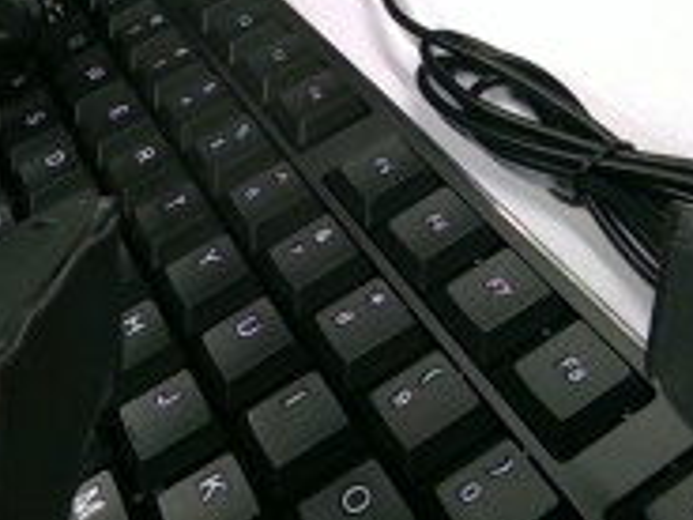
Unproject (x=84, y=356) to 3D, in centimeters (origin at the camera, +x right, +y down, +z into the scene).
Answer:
(-2.6, 0.9, 8.1)

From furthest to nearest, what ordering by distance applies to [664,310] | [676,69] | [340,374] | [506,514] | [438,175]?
1. [676,69]
2. [438,175]
3. [340,374]
4. [506,514]
5. [664,310]

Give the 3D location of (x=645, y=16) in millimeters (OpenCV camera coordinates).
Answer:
(79, -64, 215)

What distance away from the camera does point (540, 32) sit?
21.9cm

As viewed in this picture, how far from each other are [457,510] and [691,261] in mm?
54

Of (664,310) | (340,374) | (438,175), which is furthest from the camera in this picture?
(438,175)

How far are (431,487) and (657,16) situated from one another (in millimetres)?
148

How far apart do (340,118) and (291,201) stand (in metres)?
0.03

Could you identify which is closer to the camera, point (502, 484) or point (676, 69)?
point (502, 484)

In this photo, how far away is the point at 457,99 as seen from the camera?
0.19 metres

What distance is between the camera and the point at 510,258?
0.15 metres

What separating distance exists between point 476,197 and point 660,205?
4.0 cm

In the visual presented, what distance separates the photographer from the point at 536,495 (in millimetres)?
123

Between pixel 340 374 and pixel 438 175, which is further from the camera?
pixel 438 175

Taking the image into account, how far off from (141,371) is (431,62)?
104 millimetres

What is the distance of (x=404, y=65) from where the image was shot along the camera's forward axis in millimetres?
219

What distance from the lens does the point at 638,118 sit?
0.636 ft

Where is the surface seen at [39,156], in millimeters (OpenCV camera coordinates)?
(-74, -25, 193)

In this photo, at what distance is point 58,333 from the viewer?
75 millimetres

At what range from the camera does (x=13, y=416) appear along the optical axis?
0.07 m

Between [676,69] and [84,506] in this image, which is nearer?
[84,506]

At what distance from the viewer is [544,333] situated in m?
0.14

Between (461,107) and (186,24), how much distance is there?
7.9 cm
